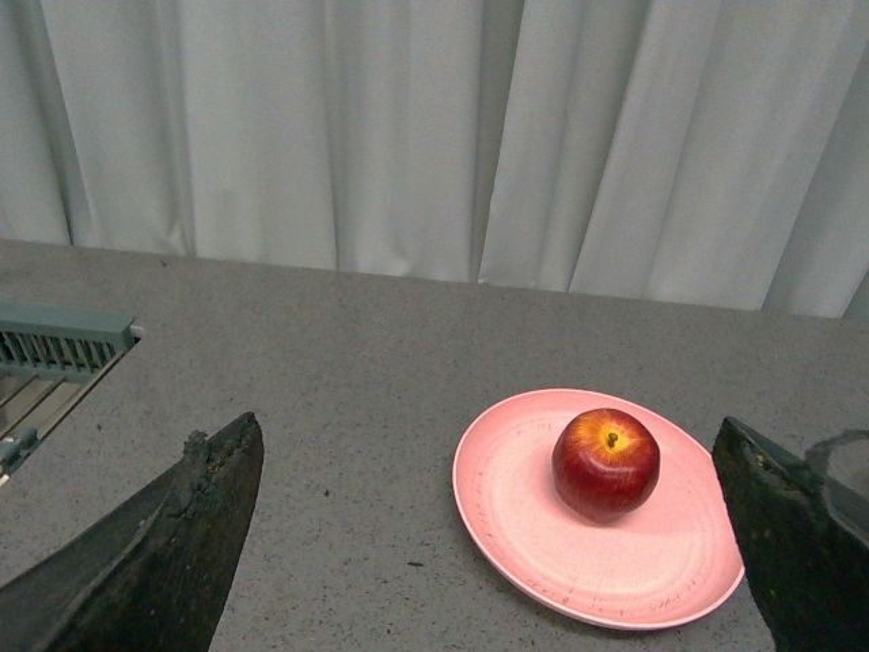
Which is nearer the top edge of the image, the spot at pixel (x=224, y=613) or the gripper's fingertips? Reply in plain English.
The gripper's fingertips are nearer the top of the image than the spot at pixel (x=224, y=613).
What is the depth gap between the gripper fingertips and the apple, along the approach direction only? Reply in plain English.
21.7 cm ahead.
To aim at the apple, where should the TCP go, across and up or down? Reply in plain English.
Go 11.4 cm to the right and 20.5 cm down.
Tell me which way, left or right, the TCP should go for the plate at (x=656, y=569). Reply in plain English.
Right, I think.
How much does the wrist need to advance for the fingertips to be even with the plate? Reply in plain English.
About 17.4 cm, forward only.
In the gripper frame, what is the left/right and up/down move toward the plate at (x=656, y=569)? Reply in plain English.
Aligning the claw with the plate at (x=656, y=569) in the tool frame takes 15.2 cm to the right and 27.6 cm down.
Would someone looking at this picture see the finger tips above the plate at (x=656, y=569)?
Yes.
